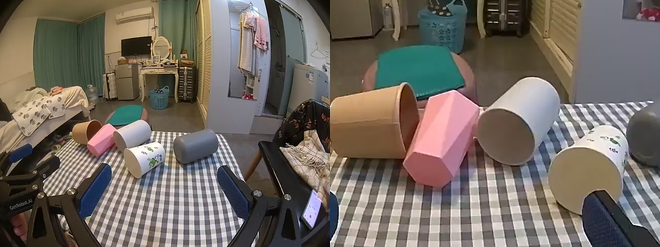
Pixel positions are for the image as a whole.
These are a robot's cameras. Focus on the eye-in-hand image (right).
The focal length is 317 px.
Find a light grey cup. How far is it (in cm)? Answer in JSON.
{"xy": [517, 120], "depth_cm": 31.2}
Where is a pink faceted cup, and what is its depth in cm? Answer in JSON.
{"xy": [440, 146], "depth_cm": 30.1}
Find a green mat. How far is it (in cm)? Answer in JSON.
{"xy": [420, 71], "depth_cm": 69.4}
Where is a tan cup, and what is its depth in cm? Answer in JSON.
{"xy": [368, 125], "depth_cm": 31.6}
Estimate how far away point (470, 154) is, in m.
0.361
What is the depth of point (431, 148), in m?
0.298
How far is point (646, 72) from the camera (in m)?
1.384
